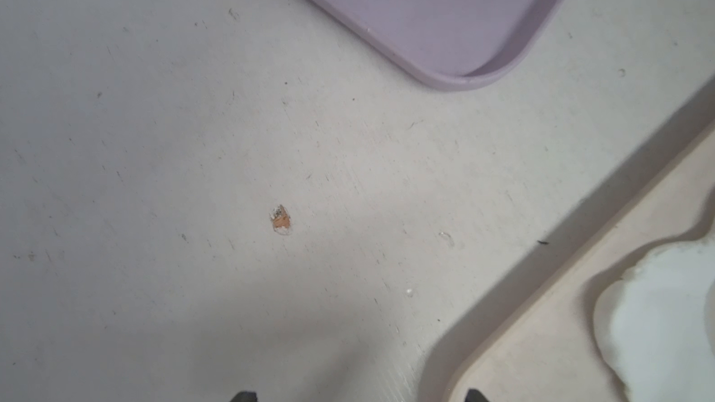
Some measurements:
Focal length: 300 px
- L/R of the dough at (672, 325) w.r.t. gripper: Right
- the dough at (672, 325) distance along gripper axis: 3.3 cm
